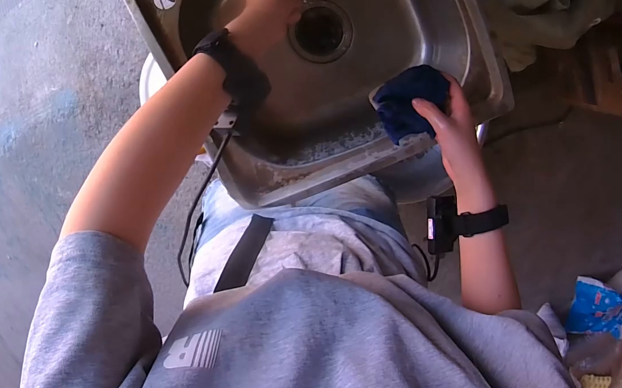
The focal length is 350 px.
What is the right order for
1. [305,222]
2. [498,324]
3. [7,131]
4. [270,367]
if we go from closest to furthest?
1. [270,367]
2. [498,324]
3. [305,222]
4. [7,131]

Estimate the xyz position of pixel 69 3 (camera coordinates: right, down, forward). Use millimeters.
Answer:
(-1065, -869, 1130)

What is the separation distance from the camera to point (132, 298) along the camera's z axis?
0.20 m

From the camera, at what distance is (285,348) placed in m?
0.21

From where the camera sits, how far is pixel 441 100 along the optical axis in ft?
1.22

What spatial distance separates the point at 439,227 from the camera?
39.1cm

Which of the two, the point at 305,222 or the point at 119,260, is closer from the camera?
the point at 119,260

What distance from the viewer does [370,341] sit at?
0.711 feet

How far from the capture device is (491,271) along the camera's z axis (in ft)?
1.11

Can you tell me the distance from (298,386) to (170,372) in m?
0.07

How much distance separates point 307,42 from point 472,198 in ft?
1.27

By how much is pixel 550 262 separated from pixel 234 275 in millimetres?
2039

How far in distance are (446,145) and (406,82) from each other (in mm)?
85

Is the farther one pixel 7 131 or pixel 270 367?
pixel 7 131

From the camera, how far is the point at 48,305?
0.16 m

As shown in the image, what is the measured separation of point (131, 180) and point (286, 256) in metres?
0.23

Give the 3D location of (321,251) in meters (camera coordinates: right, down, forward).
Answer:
(0.013, 0.066, 0.403)

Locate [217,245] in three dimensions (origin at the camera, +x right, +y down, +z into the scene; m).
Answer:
(-0.138, 0.078, 0.509)

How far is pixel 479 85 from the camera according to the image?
45.0cm

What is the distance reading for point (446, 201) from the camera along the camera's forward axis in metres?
0.40

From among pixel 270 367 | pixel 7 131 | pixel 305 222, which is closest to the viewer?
pixel 270 367

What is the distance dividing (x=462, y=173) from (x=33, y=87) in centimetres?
175.4
